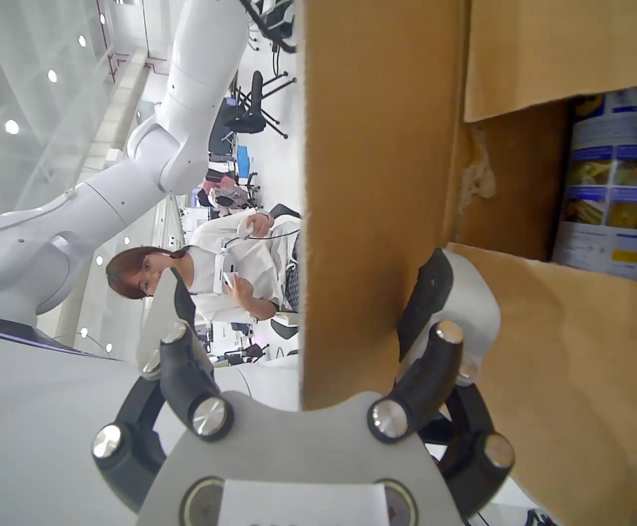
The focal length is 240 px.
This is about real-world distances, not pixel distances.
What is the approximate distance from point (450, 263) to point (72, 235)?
0.479m

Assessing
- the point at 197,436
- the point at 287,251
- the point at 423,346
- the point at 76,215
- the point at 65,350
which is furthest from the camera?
the point at 287,251

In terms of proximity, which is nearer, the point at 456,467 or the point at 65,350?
the point at 456,467

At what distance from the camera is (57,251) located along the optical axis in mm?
324

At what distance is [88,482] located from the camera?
18.4 centimetres

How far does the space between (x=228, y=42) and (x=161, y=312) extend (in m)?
0.347

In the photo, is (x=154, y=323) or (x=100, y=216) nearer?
(x=154, y=323)

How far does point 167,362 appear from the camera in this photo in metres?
0.071

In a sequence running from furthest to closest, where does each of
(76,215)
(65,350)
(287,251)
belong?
1. (287,251)
2. (76,215)
3. (65,350)

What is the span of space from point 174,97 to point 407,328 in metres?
0.416

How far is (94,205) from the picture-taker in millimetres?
344

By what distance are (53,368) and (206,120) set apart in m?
0.367

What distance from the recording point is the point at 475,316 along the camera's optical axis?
0.243ft

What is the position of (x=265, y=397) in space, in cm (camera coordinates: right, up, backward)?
(-6.2, -20.1, -32.4)

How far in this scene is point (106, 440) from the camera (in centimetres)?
5.7

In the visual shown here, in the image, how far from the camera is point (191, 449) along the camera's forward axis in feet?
0.162

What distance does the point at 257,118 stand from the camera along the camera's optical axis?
252.4 cm

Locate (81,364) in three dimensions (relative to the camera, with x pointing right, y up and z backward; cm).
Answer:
(-25.0, -12.3, -24.2)

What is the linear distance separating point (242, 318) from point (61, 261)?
0.730 metres

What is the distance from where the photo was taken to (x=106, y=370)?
0.252 metres

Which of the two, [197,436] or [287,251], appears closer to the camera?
[197,436]

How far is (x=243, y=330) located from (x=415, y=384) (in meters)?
4.010

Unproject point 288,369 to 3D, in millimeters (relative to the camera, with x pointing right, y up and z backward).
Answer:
(-37, -196, -394)
